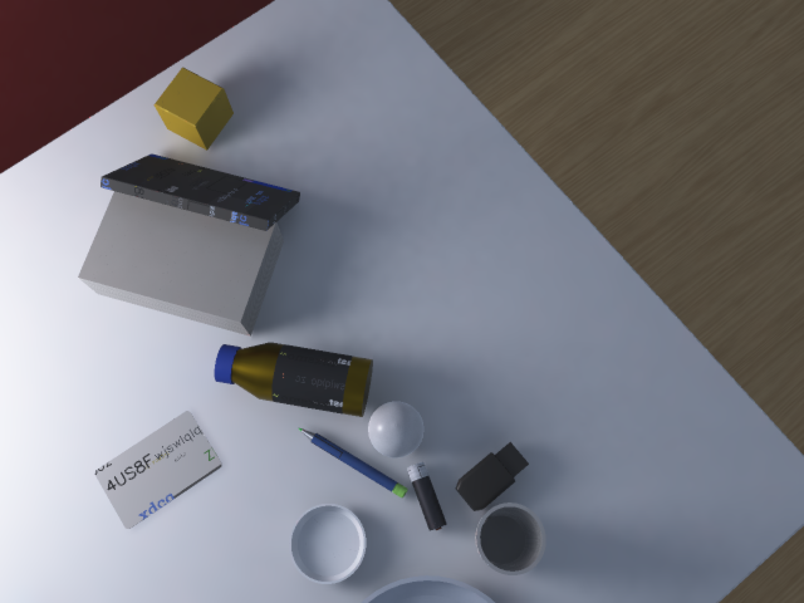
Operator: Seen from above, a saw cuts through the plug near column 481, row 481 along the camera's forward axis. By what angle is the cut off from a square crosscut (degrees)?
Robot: 39°
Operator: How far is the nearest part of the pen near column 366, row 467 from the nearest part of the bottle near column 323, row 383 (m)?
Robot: 0.018 meters
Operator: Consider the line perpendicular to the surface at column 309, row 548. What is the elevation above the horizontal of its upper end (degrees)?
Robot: 90°
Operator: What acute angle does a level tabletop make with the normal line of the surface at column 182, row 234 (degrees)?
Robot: 90°
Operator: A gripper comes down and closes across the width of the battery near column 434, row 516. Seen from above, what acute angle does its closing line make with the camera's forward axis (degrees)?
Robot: 70°
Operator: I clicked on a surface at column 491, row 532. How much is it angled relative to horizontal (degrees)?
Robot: 0°
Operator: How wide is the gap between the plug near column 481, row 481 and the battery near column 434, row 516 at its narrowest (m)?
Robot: 0.016 meters
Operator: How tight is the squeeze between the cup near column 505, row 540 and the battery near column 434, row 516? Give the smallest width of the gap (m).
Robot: 0.022 meters
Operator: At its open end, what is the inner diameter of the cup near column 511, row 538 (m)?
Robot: 0.043 meters
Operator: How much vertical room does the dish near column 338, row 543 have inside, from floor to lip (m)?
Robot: 0.009 meters
